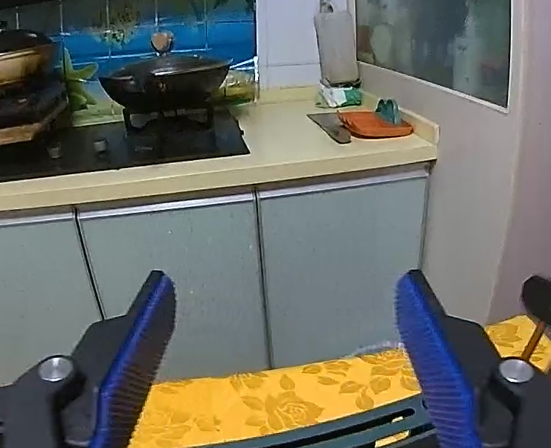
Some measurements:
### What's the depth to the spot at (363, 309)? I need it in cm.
Roughly 109.2 cm from the viewpoint.

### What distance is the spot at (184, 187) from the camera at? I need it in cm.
Its depth is about 86.7 cm.

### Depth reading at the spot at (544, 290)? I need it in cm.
The camera is 16.5 cm from the spot at (544, 290).

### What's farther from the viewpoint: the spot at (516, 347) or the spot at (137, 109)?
The spot at (137, 109) lies farther out.

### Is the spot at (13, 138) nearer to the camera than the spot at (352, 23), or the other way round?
The spot at (13, 138), by the look of it.

